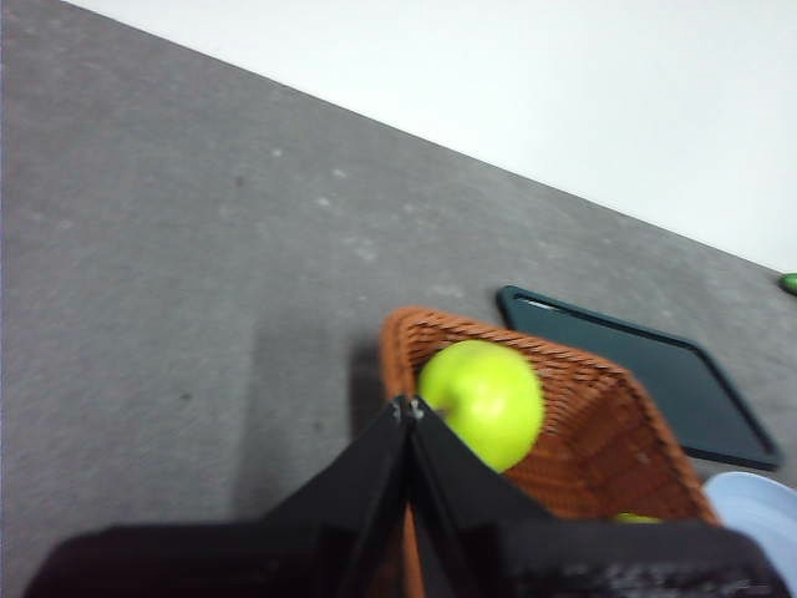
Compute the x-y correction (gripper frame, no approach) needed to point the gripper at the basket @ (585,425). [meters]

It's 0.121 meters right and 0.146 meters down.

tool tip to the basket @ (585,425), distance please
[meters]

approx 0.298 meters

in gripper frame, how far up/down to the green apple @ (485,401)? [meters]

It's 0.074 meters down.

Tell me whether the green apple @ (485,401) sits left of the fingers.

Nope

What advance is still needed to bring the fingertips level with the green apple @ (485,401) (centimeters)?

About 14.0 centimeters, forward only.

